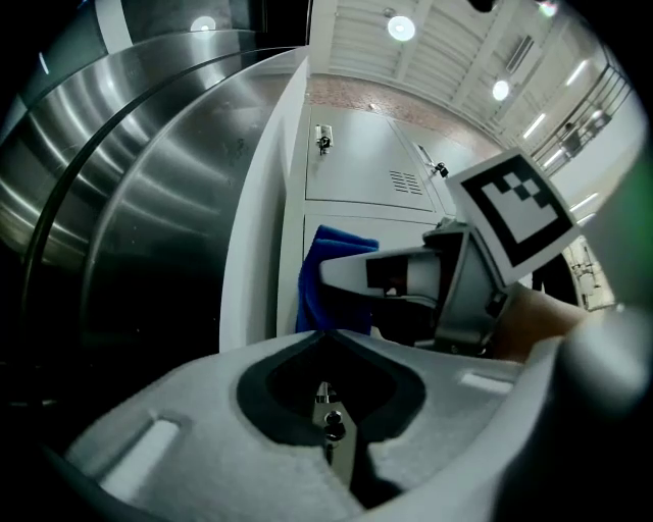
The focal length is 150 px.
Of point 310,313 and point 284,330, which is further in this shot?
point 284,330

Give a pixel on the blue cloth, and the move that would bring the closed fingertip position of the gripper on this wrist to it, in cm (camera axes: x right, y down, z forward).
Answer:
(313, 286), offset (-2.1, -2.7, 3.4)

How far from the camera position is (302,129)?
316 mm

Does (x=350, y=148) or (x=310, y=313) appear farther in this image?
(x=350, y=148)

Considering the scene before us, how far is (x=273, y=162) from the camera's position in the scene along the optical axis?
10.59 inches

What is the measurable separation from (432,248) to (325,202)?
0.195 meters

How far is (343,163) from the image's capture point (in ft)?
0.924

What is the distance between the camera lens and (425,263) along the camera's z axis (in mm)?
82

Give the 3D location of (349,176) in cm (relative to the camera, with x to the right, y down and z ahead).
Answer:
(4.2, -15.6, 26.9)

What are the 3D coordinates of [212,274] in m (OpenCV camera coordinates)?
(-0.067, 0.009, 0.078)

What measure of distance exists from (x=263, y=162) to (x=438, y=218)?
1.153 ft

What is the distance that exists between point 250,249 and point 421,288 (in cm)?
20.1

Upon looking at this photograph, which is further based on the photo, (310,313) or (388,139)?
(388,139)

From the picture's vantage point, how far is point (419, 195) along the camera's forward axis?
27.9 centimetres

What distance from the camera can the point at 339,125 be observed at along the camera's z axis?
342 mm

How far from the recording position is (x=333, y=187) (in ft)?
0.837

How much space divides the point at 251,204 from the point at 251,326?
0.170 metres

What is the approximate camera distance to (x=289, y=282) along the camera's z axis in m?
0.191
